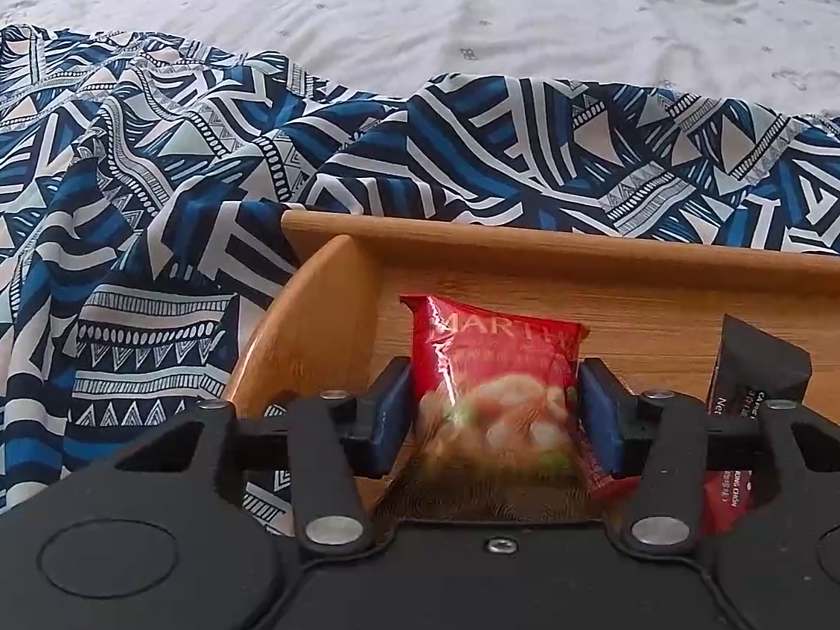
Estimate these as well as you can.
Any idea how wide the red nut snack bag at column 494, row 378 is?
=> 3.7 cm
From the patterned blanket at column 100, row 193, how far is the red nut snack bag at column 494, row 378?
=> 21.5 cm
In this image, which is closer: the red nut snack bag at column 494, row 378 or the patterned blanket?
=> the red nut snack bag
